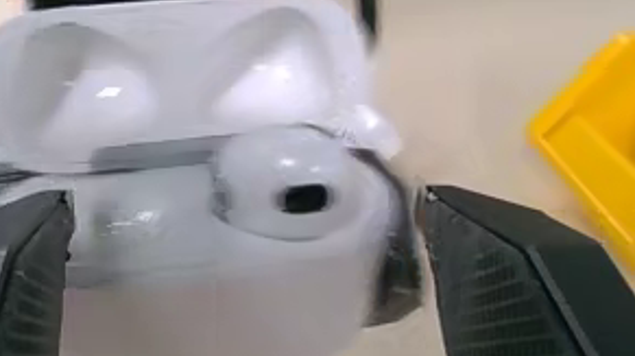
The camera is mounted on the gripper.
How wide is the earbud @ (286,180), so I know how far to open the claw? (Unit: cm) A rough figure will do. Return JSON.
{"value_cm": 2}
